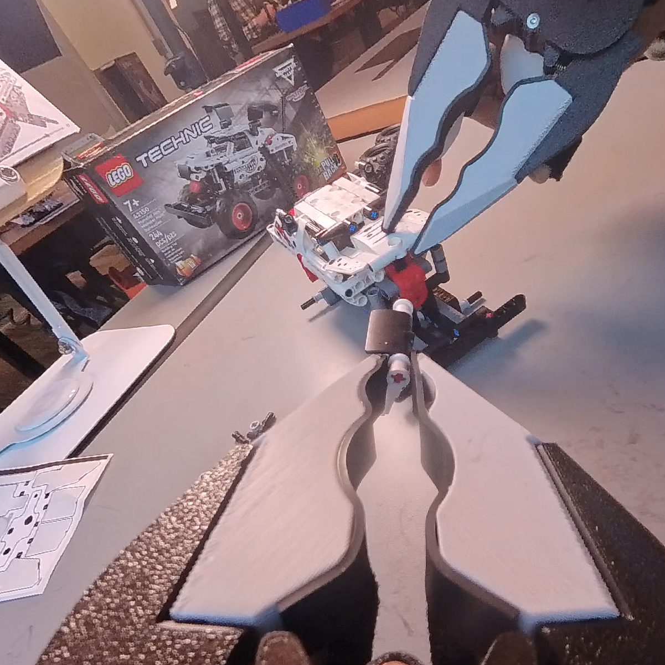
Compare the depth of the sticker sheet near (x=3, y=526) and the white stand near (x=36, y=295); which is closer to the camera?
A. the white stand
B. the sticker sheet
B. the sticker sheet
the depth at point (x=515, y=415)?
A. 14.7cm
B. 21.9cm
B. 21.9cm
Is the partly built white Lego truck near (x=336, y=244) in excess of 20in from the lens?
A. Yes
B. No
B. No
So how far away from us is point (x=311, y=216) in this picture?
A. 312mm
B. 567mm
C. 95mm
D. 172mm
A. 312mm
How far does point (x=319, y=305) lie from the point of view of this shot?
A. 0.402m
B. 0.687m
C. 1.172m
A. 0.402m
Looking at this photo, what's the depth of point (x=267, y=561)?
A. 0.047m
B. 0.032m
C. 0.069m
C. 0.069m
